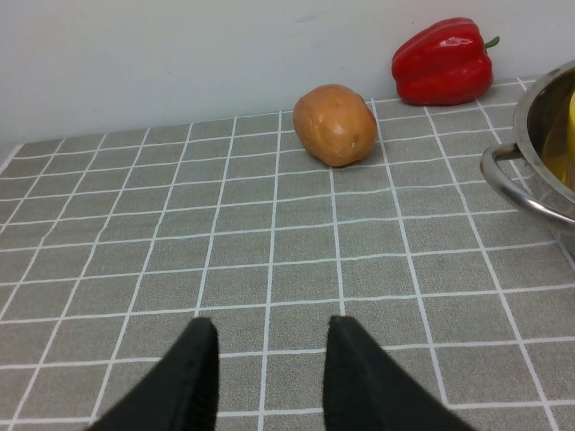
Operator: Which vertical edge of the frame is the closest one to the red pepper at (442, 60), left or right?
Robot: right
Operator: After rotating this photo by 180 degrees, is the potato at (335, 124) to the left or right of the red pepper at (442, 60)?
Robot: right
